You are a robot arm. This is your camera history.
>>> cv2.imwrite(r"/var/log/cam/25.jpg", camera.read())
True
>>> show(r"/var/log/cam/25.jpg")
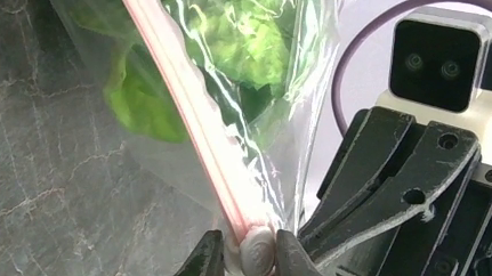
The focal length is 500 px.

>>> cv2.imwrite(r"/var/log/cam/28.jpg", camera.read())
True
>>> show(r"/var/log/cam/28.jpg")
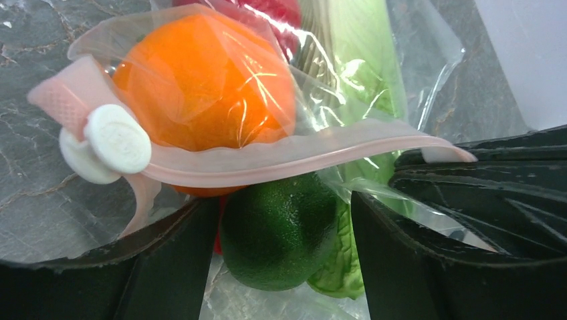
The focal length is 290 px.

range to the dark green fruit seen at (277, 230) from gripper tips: 25 mm
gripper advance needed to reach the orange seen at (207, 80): 6 mm
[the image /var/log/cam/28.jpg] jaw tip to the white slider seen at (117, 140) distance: 85 mm
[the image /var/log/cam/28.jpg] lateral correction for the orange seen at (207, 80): left
